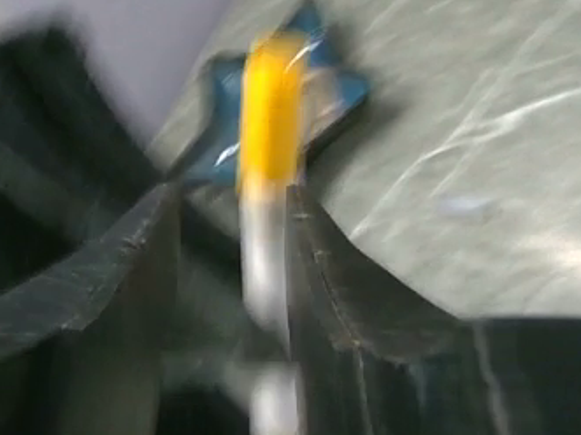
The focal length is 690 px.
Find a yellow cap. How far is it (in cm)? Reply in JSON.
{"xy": [278, 62], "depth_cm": 14.2}
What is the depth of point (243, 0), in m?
0.765
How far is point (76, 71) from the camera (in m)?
0.208
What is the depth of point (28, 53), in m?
0.202
